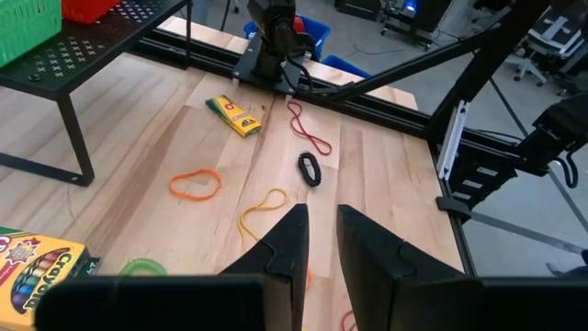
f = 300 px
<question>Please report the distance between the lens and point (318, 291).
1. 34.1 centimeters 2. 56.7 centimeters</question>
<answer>1. 34.1 centimeters</answer>
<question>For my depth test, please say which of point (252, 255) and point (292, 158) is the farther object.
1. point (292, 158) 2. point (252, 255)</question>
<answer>1. point (292, 158)</answer>
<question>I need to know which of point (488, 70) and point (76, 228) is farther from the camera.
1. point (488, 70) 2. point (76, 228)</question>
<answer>1. point (488, 70)</answer>
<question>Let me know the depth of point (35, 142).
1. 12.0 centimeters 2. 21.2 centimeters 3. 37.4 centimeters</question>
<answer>3. 37.4 centimeters</answer>
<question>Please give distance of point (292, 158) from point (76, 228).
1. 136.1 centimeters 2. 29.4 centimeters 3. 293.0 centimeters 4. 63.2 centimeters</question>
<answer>2. 29.4 centimeters</answer>
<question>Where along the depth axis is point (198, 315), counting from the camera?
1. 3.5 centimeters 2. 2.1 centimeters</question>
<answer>1. 3.5 centimeters</answer>
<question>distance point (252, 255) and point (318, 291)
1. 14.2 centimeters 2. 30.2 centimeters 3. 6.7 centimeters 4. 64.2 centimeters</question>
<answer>2. 30.2 centimeters</answer>
